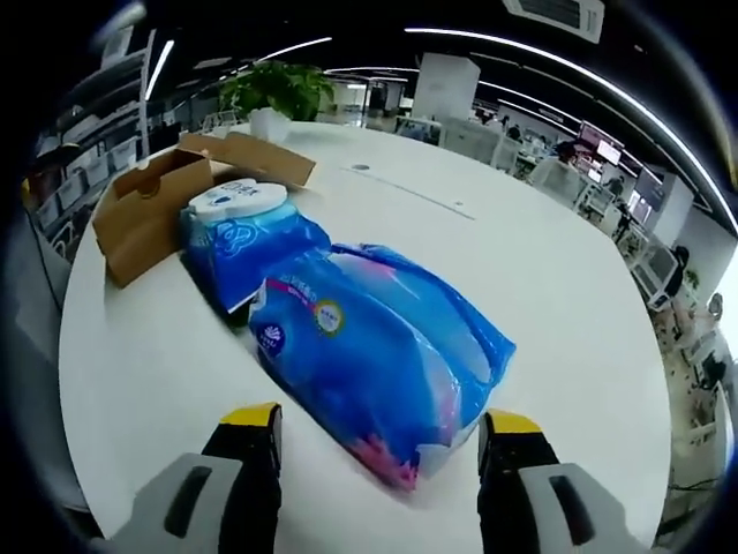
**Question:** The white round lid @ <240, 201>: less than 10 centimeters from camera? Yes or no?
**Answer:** no

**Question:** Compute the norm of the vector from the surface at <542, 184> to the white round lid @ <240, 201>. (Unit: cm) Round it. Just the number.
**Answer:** 241

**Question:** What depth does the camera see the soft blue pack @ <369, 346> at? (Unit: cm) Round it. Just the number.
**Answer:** 10

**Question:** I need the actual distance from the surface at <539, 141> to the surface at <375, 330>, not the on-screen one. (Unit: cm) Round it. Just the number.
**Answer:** 696

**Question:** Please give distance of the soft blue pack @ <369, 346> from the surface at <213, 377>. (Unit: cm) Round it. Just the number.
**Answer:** 11

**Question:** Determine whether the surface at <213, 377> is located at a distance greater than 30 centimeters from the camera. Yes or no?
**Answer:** no

